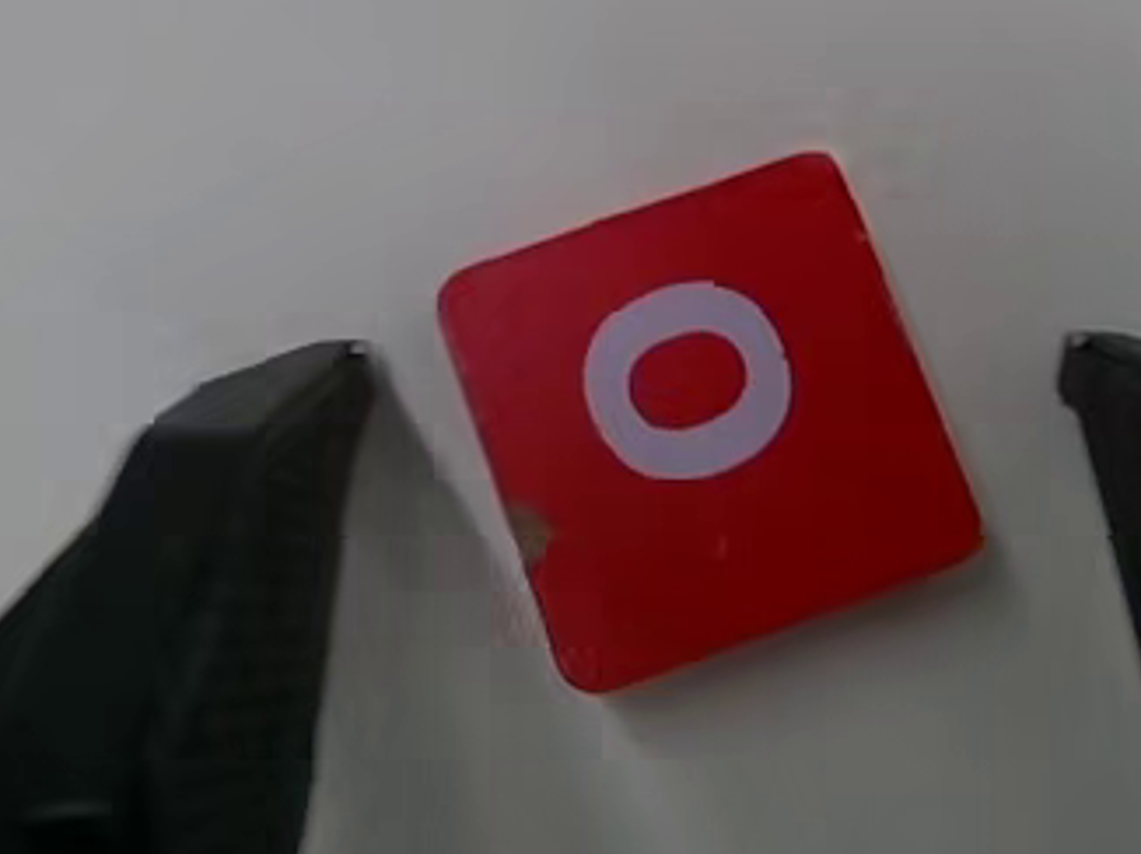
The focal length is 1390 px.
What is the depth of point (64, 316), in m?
0.11
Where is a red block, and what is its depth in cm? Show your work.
Pixel: (715, 432)
Edge pixels: (636, 212), (783, 628)
Apparent size = sqrt((783 - 636)^2 + (628 - 212)^2) = 441 px
Actual size ≈ 3.2 cm
Distance = focal length * actual size / apparent size = 1390 * 3.2 / 441 = 10.1 cm
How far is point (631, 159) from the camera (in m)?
0.11
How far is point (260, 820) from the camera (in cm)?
7.4
